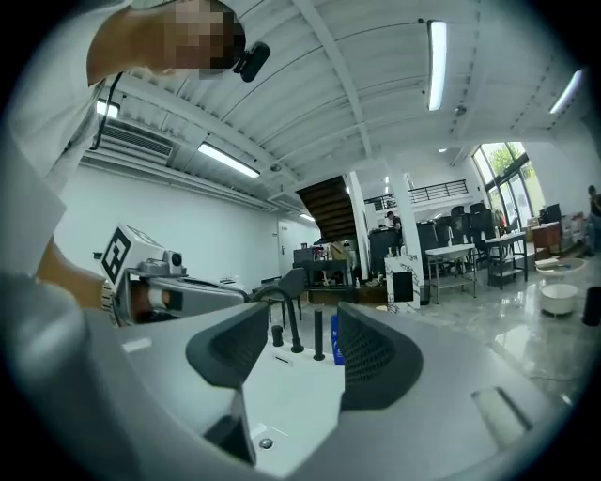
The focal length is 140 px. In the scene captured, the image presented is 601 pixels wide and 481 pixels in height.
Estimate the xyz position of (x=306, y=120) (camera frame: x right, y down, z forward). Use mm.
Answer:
(98, -1771, 1799)

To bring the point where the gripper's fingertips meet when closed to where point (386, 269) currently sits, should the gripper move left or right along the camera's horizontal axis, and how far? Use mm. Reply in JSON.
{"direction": "right", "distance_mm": 1238}

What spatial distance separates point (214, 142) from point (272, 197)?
198.3cm

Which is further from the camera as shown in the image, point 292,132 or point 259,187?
point 259,187

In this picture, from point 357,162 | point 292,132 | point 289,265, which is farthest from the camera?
point 289,265

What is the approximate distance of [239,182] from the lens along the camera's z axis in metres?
3.31

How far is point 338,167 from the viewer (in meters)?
2.77

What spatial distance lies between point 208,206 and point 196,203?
11.09 inches

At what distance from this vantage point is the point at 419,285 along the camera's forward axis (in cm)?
155.3

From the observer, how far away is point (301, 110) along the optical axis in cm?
160.9

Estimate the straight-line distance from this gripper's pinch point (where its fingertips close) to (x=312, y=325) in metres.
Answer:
2.08

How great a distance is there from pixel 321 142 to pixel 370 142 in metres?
0.95

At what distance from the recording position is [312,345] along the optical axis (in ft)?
4.41

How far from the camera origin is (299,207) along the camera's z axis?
4.92 m

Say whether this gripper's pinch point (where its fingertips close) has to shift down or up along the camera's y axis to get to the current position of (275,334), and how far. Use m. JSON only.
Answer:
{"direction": "down", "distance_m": 0.372}

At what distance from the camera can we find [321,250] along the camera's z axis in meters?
3.33

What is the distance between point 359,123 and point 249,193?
10.968 ft

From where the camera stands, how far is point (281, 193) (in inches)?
140.73

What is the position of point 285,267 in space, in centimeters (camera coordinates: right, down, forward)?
(-52.6, 103.9, 484.6)

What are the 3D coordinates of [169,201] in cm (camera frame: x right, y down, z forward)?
(-260.1, -71.5, 219.3)

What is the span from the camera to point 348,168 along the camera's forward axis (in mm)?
2755

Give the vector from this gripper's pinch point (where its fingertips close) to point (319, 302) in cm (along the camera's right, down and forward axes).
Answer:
(40.3, 125.6, 260.3)

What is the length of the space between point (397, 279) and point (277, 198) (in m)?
3.64

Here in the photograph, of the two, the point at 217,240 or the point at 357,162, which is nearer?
the point at 357,162

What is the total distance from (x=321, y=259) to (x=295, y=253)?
0.87 meters

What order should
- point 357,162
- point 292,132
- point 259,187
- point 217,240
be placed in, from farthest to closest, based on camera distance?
point 259,187
point 217,240
point 357,162
point 292,132

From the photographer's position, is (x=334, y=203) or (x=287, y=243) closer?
(x=334, y=203)
